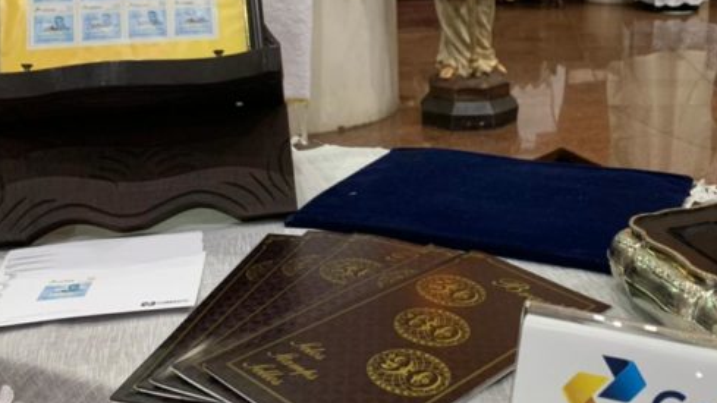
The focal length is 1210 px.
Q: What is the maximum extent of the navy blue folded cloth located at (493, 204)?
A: I make the navy blue folded cloth located at (493, 204) about 0.329 metres.
